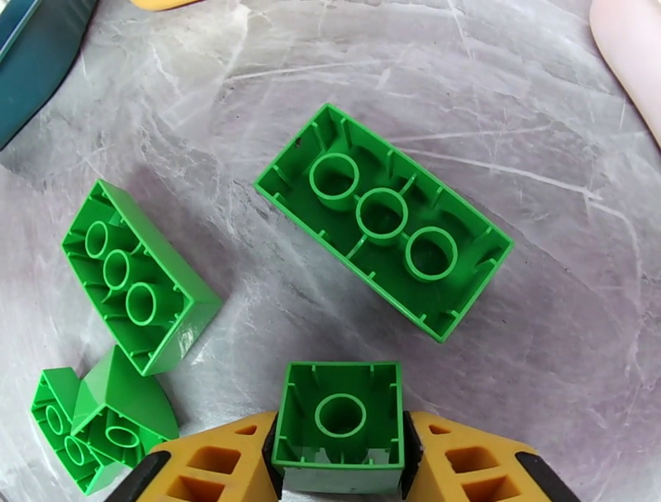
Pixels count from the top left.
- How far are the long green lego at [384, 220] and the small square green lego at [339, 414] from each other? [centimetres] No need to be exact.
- About 6 cm.
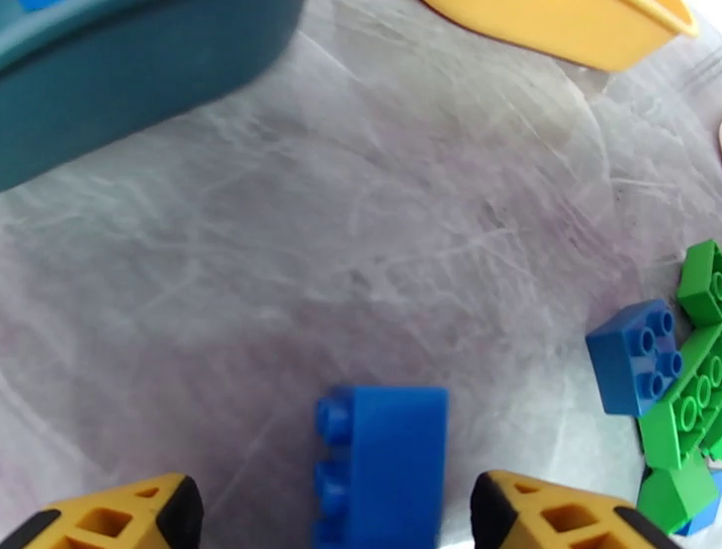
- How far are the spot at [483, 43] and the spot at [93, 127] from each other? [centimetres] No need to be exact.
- About 15 cm.
